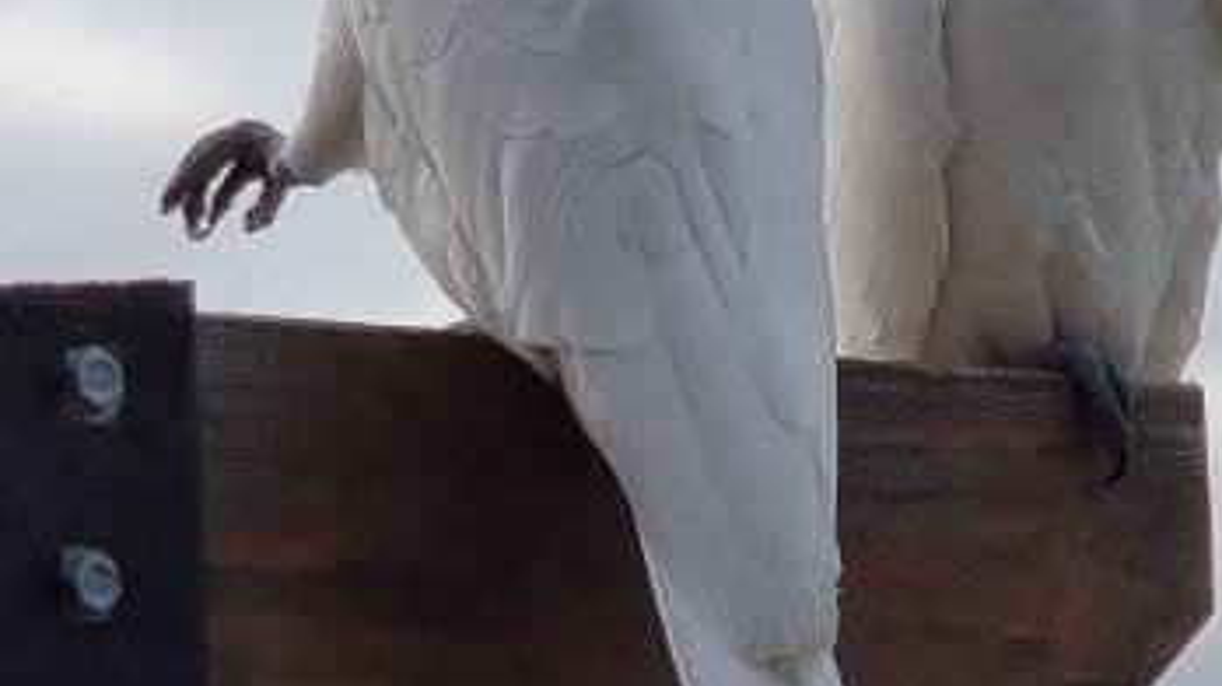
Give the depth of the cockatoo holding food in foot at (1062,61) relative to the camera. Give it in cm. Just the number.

198.1

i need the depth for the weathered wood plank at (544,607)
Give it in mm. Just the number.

1569

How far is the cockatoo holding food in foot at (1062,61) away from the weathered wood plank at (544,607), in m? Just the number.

0.487

